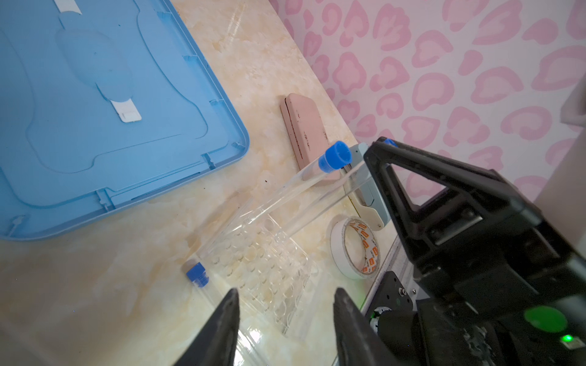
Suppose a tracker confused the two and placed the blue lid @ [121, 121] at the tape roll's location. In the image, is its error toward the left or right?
Right
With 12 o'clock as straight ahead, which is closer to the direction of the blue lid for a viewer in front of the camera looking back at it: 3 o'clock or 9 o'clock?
3 o'clock
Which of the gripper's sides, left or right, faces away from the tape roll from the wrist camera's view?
Left
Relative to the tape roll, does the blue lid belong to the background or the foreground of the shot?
The foreground
